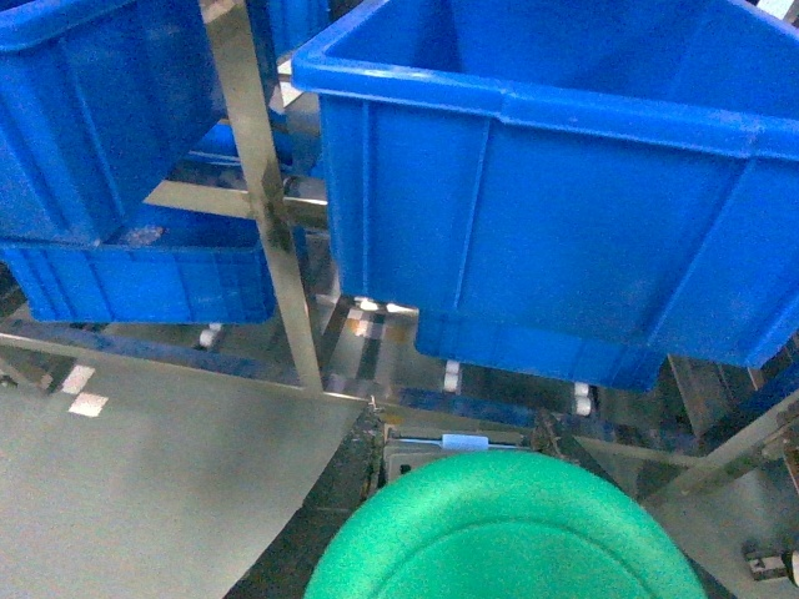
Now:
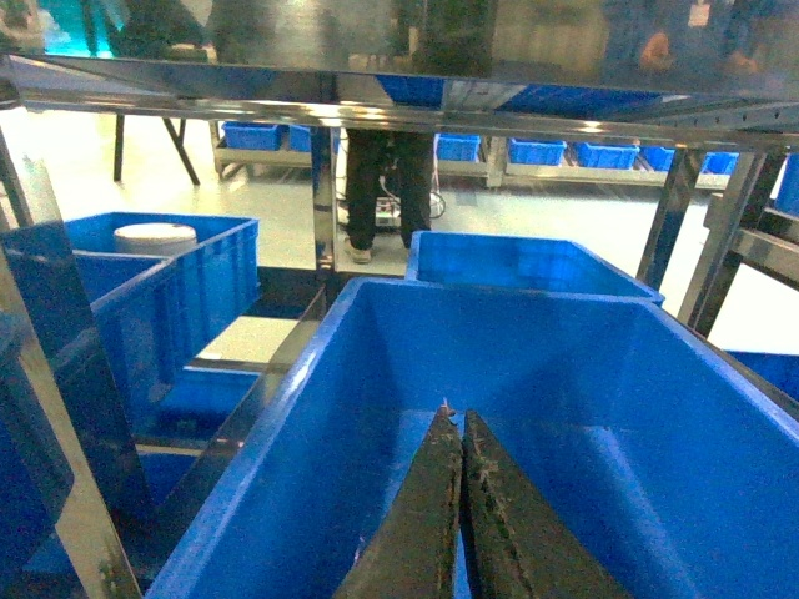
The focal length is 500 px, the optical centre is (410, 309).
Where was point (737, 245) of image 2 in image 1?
out of view
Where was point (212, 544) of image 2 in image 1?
[345, 37]
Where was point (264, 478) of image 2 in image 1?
[371, 35]
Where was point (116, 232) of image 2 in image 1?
out of view
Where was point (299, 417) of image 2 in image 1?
[392, 19]
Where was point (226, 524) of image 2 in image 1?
[352, 34]
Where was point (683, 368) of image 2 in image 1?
[737, 38]
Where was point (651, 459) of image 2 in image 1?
hidden
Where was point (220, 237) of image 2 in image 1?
out of view
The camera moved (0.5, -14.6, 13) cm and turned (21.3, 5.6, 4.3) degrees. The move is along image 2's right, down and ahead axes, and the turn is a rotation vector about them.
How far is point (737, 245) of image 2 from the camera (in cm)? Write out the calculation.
Same point in image 1: out of view, so can't triangulate
Depth by eye ≈ 90.9 cm
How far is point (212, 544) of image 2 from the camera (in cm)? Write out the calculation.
Same point in image 1: (345, 37)
Lens distortion: small
Without the rotation = (345, 37) rotated by (-21.3, -5.6, -4.3) degrees = (293, 249)
Parallax in y = 249 - 544 = -295 px
Pixels from centre = 249 - 309 = -60 px
Depth = (focal length * move down - pixels from centre * move ahead) / parallax = (500 * (-14.6) - (-60) * 13) / (-295) = (-7300 - (-780)) / (-295) = -6520 / (-295) = 22.1 cm
